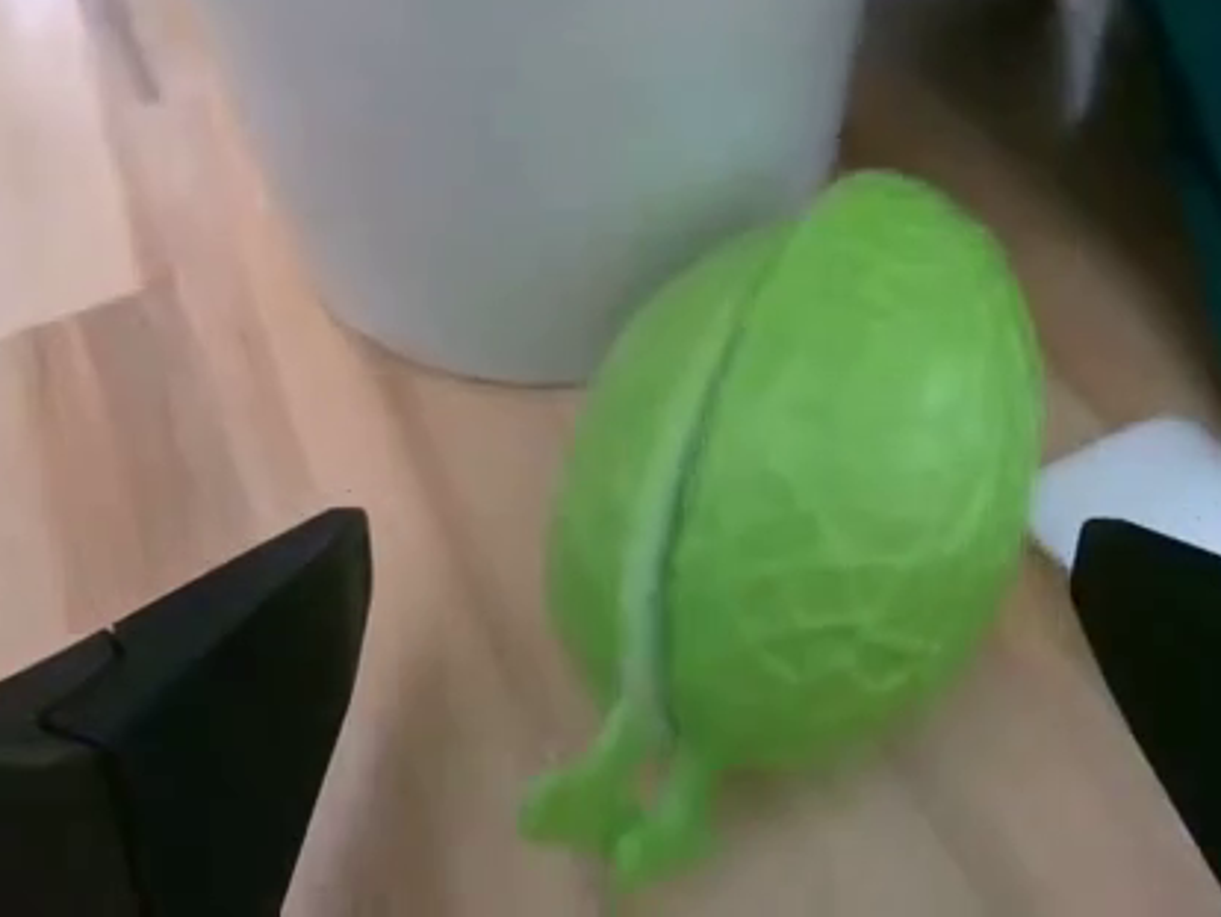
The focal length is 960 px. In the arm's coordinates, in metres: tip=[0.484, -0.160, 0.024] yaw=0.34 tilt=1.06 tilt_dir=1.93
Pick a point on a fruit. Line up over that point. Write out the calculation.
Fruit: at (797, 520)
Going straight down, the gripper lands at: (719, 557)
Gap right in the image ≈ 0.006 m
Gap up in the image ≈ -0.009 m (measured in the arm's xy plane; from this camera angle, the point appears above the landing spot)
Image right, in the arm's axes = (cos(yaw), sin(yaw)) = (cos(0.34), sin(0.34)) = (0.943, 0.333)
Image up, in the arm's axes = (-sin(yaw), cos(yaw)) = (-0.333, 0.943)
Move = gap right × image right + gap up × image up = 0.006 × (0.943, 0.333) + (-0.009) × (-0.333, 0.943) = (0.009, -0.006) m
Target = tip + move = (0.484, -0.160) + (0.009, -0.006) = (0.493, -0.166) m
Length of the move = √(0.009² + (-0.006)²) = 0.011 m
Already lined up (within 0.02 m)? 0.011 < 0.02, so yes
